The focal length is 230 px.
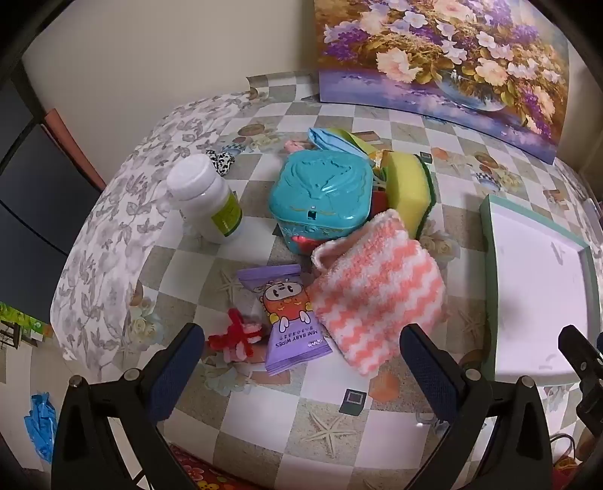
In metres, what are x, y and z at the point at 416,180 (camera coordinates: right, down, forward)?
(0.088, -0.059, 0.152)

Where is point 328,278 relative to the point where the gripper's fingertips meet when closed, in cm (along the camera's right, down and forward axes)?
(2.1, -2.0, 4.5)

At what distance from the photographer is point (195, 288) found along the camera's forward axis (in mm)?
247

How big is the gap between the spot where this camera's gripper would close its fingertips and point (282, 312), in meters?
0.054

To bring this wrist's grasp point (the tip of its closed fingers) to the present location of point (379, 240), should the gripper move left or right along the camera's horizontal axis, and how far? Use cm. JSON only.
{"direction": "right", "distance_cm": 5.1}

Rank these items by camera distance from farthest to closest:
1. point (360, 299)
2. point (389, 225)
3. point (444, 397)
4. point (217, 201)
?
1. point (217, 201)
2. point (360, 299)
3. point (389, 225)
4. point (444, 397)

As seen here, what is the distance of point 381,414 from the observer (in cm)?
16.6

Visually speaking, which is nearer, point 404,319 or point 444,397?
point 444,397

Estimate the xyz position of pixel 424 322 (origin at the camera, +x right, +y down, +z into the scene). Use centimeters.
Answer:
(8.6, 4.4, 14.0)

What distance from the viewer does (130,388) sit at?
5.3 cm

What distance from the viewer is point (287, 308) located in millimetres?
186

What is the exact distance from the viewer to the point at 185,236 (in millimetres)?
284

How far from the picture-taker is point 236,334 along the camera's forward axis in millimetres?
197

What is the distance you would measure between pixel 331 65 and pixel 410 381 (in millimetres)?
506

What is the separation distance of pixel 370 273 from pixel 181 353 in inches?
4.81

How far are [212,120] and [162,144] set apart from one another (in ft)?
0.439

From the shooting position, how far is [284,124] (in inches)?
14.47

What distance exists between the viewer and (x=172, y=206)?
12.37 inches

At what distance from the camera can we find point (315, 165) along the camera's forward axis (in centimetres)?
18.5

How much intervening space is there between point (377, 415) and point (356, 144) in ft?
1.105

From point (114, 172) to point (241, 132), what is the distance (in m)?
1.055

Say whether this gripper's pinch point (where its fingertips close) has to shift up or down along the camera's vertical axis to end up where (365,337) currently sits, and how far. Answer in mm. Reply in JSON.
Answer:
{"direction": "down", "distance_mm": 29}

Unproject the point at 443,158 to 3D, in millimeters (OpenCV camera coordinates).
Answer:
(225, -158, 287)

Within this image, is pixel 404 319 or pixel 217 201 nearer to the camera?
pixel 404 319

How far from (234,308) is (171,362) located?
0.528 ft

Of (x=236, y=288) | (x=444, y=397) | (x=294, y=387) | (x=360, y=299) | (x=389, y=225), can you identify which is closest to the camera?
(x=444, y=397)

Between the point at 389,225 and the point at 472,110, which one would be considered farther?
the point at 472,110
